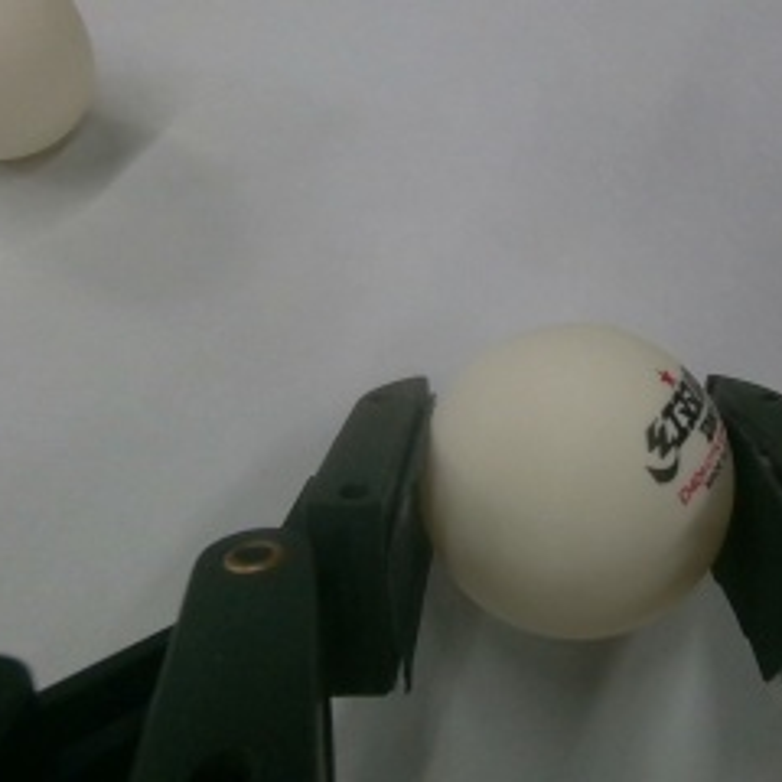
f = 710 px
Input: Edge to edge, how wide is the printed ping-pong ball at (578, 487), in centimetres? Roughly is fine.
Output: 3
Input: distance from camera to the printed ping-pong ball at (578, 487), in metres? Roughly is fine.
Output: 0.06
